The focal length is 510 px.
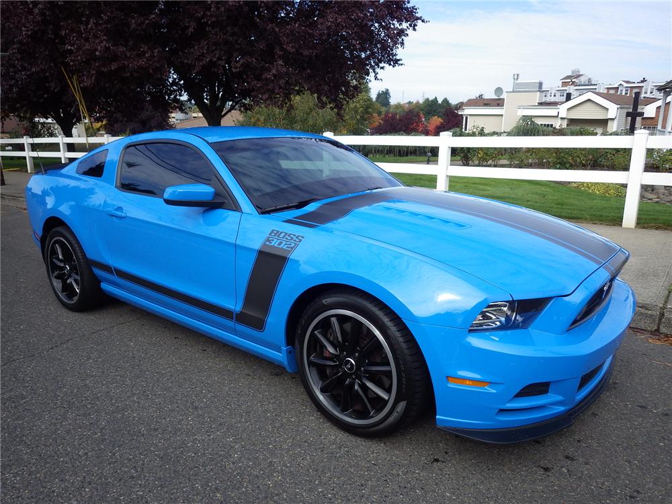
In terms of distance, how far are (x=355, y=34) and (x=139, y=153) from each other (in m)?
9.06

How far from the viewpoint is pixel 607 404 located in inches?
112

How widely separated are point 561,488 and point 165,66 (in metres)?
11.6

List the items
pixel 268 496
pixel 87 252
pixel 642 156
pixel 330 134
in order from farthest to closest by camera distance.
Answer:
1. pixel 330 134
2. pixel 642 156
3. pixel 87 252
4. pixel 268 496

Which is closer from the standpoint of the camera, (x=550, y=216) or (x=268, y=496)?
(x=268, y=496)

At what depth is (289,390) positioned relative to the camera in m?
3.00

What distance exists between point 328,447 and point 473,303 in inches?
40.1

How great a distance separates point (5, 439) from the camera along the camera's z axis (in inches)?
99.7

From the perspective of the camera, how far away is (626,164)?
46.2 feet

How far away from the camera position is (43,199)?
4.38m

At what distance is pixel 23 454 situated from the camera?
241 cm

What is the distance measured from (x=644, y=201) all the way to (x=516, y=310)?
10491 millimetres

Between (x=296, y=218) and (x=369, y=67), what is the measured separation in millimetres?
11294

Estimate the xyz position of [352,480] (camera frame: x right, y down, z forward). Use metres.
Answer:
(0.07, 1.00, 2.23)

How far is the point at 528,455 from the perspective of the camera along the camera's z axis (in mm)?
2400

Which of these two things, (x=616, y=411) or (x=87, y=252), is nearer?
(x=616, y=411)

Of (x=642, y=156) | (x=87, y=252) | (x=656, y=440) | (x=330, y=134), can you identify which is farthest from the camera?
(x=330, y=134)

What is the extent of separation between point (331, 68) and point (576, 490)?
11.7 metres

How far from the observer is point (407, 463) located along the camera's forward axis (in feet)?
7.68

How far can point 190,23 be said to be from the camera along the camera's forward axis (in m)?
10.9

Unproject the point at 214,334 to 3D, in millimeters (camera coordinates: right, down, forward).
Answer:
(-761, 518, 3160)

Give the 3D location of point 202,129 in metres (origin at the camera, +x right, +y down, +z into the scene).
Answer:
(-1.01, -0.93, 3.84)

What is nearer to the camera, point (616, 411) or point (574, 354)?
point (574, 354)
